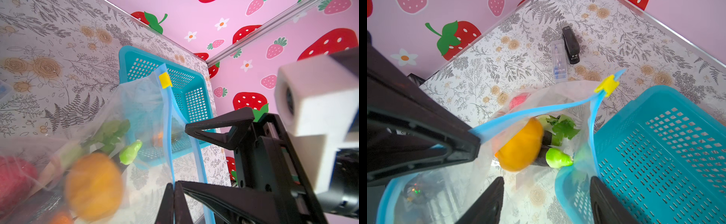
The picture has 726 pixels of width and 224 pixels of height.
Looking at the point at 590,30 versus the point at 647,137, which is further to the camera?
the point at 590,30

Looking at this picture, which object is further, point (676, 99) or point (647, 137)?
point (647, 137)

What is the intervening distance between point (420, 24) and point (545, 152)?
532mm

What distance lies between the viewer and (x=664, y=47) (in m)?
0.358

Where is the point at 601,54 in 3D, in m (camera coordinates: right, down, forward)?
(0.160, -0.158, 0.385)

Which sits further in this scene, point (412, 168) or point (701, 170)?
point (701, 170)

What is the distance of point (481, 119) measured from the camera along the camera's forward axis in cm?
39.5

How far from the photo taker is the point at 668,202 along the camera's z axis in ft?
0.892

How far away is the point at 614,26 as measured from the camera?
0.401 metres

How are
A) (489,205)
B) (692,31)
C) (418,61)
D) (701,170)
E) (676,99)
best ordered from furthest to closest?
(418,61) > (692,31) > (701,170) > (676,99) > (489,205)

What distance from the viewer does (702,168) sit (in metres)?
0.255

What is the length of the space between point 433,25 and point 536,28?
1.092ft

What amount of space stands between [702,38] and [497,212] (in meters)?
0.553

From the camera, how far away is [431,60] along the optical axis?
1.630 feet

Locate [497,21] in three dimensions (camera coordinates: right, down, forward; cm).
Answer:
(-19.8, -34.7, 53.7)

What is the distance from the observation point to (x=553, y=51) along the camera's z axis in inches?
15.52

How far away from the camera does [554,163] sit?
0.212m

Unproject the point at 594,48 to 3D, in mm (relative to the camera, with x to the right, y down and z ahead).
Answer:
(144, -178, 393)

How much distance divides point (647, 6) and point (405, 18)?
2.365 ft

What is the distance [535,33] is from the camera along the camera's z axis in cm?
44.6

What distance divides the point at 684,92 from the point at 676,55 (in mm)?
99

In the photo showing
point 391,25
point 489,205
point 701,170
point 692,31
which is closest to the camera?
point 489,205

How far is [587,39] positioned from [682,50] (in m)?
0.249
